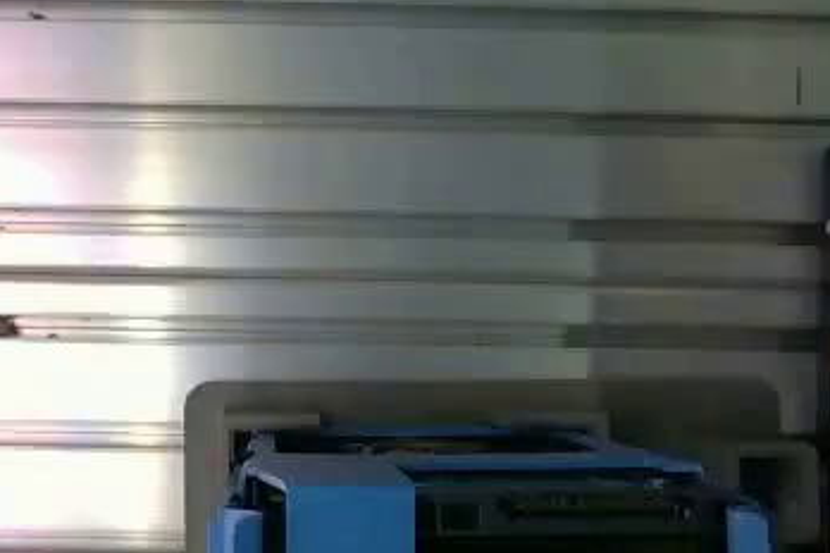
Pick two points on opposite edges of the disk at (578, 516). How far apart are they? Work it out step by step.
Actual span ≈ 11.1 cm
Edges: (218, 512), (774, 519)
Span in pixels = √((774 − 218)² + (519 − 512)²) = 556 px
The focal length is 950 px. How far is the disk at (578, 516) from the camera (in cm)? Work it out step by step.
Distance from the camera = focal length × actual span ÷ span in pixels = 950 × 11.1 ÷ 556 = 19.0 cm
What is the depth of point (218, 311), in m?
0.354
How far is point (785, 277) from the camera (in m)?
0.355
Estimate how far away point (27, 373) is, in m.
0.353
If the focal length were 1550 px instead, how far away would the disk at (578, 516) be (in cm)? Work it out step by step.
Distance from the camera = focal length × actual span ÷ span in pixels = 1550 × 11.1 ÷ 556 = 30.9 cm
